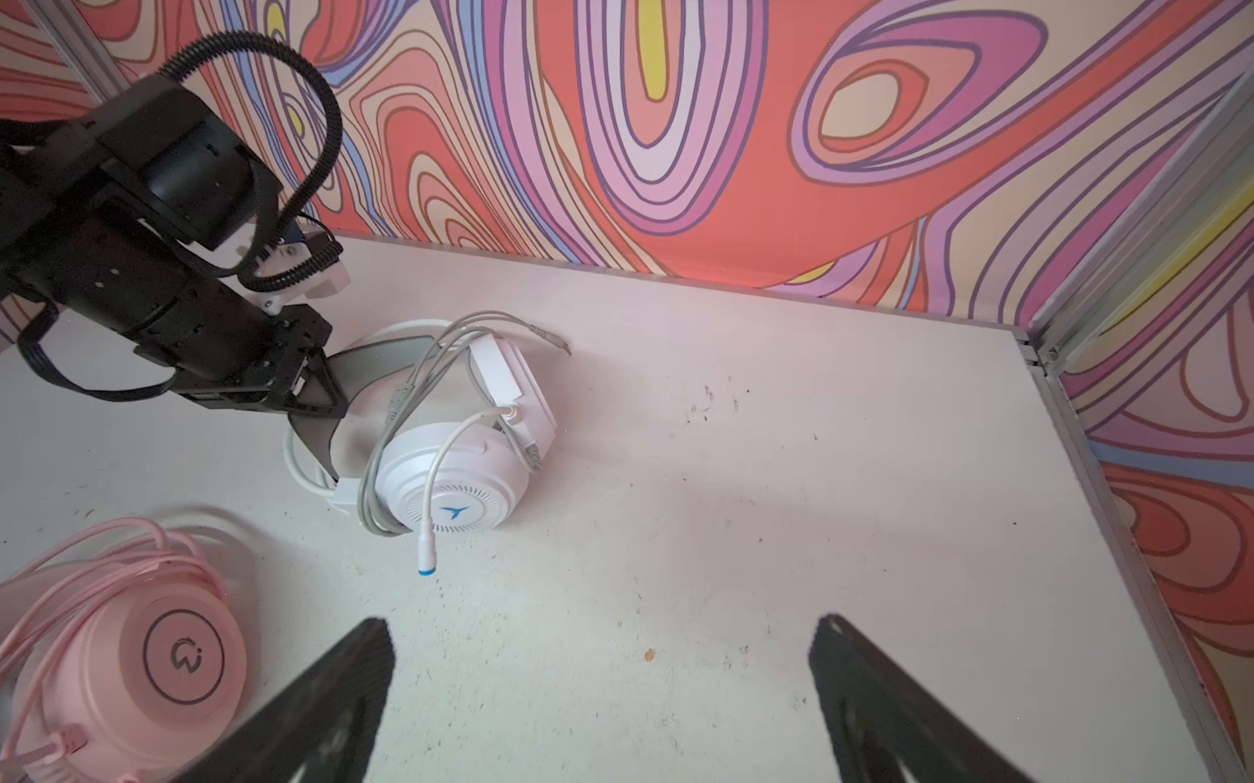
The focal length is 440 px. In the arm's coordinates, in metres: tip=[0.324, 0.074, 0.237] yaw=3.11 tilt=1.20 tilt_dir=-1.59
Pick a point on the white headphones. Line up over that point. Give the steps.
White headphones: pixel (446, 477)
Where the gripper would land: (611, 751)
Offset right in the image ≈ -0.099 m
Offset up in the image ≈ 0.120 m
Image right, in the arm's axes = (cos(yaw), sin(yaw)) = (cos(3.11), sin(3.11)) = (-1.000, 0.032)
Image up, in the arm's axes = (-sin(yaw), cos(yaw)) = (-0.032, -1.000)
Move = offset right × image right + offset up × image up = -0.099 × (-1.000, 0.032) + 0.120 × (-0.032, -1.000) = (0.095, -0.123) m
New position = tip + move = (0.324, 0.074) + (0.095, -0.123) = (0.419, -0.049) m
Length of the move = √(0.095² + (-0.123)²) = 0.155 m
Lined up before moving (within 0.02 m)? 0.155 ≥ 0.02, so no
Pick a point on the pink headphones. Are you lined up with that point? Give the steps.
Pink headphones: pixel (119, 626)
Where the gripper would land: (611, 751)
Offset right in the image ≈ -0.258 m
Offset up in the image ≈ 0.044 m
Image right, in the arm's axes = (cos(yaw), sin(yaw)) = (cos(3.11), sin(3.11)) = (-1.000, 0.032)
Image up, in the arm's axes = (-sin(yaw), cos(yaw)) = (-0.032, -1.000)
Move = offset right × image right + offset up × image up = -0.258 × (-1.000, 0.032) + 0.044 × (-0.032, -1.000) = (0.257, -0.052) m
New position = tip + move = (0.324, 0.074) + (0.257, -0.052) = (0.581, 0.022) m
Length of the move = √(0.257² + (-0.052)²) = 0.262 m
Lined up (within 0.02 m)? 0.262 ≥ 0.02, so no
